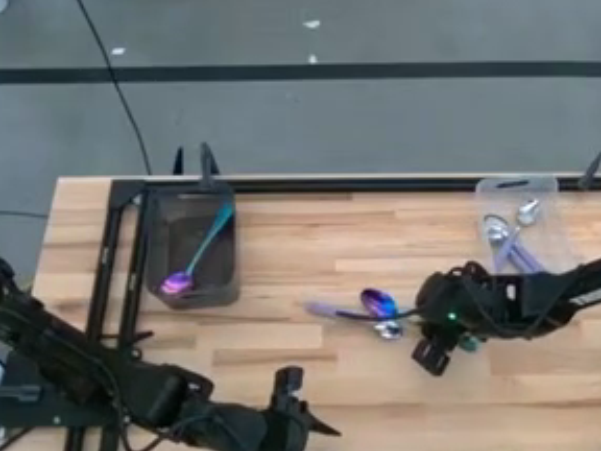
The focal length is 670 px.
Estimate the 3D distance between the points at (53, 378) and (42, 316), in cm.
22.4
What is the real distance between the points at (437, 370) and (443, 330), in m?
0.062
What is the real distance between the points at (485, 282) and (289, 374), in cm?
34.3
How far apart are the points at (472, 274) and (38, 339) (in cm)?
59.4
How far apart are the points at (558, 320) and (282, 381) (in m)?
0.362
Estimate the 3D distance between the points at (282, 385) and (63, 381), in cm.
29.2
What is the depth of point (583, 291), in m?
0.786
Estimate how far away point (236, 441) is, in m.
0.731
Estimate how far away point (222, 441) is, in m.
0.723
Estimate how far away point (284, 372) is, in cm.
86.7
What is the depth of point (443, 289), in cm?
88.2
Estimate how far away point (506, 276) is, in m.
0.888
